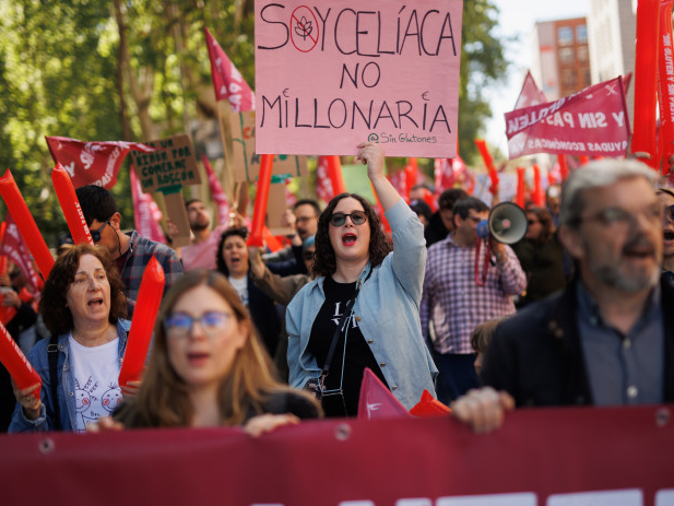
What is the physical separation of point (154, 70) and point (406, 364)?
18229 millimetres

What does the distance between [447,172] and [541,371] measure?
1284cm

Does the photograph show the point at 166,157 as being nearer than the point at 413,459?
No

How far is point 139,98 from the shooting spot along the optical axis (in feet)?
70.3

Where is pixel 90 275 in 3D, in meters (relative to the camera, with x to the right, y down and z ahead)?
(-1.07, 0.10, 3.97)

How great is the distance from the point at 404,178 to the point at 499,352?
503 inches

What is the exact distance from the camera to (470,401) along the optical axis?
2.40 m

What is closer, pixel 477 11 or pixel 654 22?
pixel 654 22

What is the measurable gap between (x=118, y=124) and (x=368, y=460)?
86.8ft

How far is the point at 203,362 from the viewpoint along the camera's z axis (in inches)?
102

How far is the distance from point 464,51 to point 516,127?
1659 cm

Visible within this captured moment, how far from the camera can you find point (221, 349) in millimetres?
2611

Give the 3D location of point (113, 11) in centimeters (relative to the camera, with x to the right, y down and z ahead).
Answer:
(-518, -558, 2119)

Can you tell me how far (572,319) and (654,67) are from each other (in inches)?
99.1

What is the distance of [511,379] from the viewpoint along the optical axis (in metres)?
2.48

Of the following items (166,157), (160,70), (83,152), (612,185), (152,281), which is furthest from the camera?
(160,70)

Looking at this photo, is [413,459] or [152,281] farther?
[152,281]

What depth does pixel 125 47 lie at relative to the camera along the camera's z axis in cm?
1893

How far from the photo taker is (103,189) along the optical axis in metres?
5.20

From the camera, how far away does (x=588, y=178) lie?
2.39m

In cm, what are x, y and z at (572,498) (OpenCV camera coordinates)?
(64, 67, 245)

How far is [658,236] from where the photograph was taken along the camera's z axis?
91.9 inches

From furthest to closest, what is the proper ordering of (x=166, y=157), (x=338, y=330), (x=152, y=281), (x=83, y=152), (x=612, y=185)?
(x=166, y=157), (x=83, y=152), (x=338, y=330), (x=152, y=281), (x=612, y=185)
